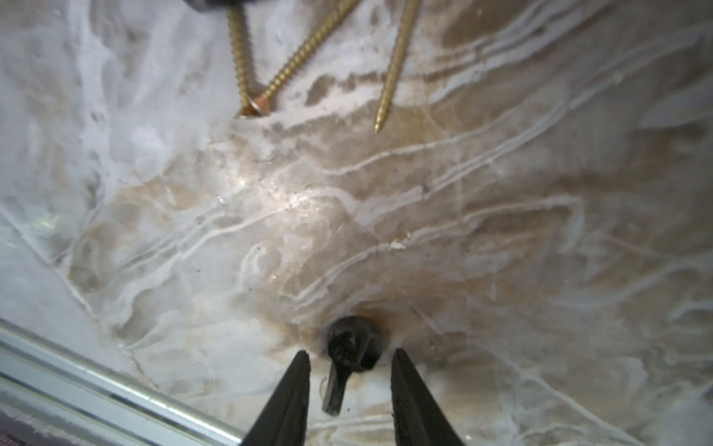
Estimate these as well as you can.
Need to align with the black wing nut at pixel (334, 390): what's my horizontal and vertical correction in cm?
0.6 cm left, 0.9 cm down
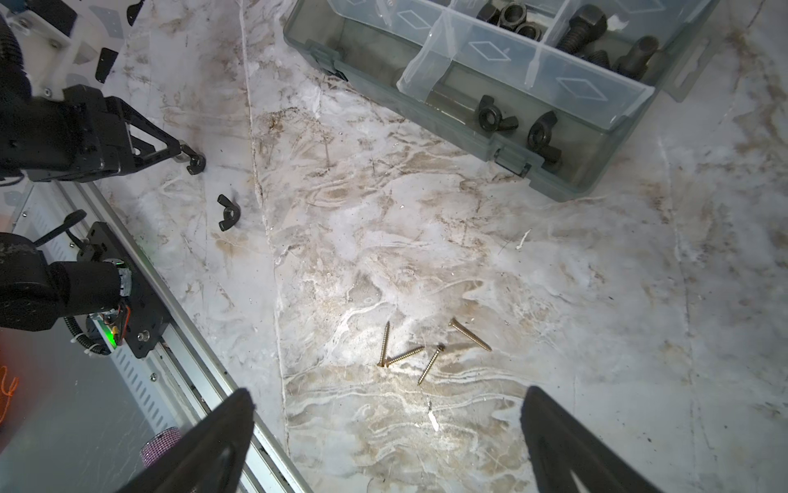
Need to align with the smoky-grey translucent plastic organizer box at pixel (426, 123): what's my horizontal and vertical correction in cm?
3.6 cm right, 6.6 cm up
